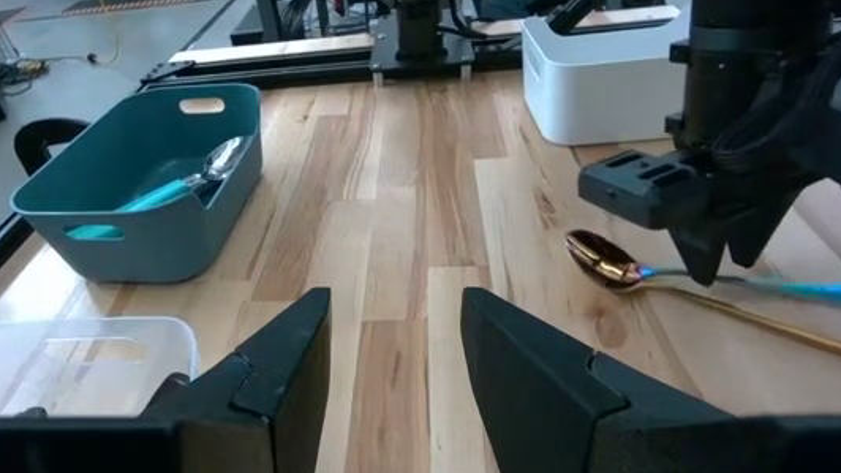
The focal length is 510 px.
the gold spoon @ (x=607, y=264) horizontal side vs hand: right
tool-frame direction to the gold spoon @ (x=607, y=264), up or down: down
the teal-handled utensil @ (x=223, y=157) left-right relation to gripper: left
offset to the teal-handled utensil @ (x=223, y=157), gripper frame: 13.3 cm left, 4.9 cm down, 36.8 cm forward
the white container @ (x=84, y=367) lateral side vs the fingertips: left
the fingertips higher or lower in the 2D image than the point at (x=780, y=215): lower
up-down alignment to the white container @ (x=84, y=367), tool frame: 15.0 cm down
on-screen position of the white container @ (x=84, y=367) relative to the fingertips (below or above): below
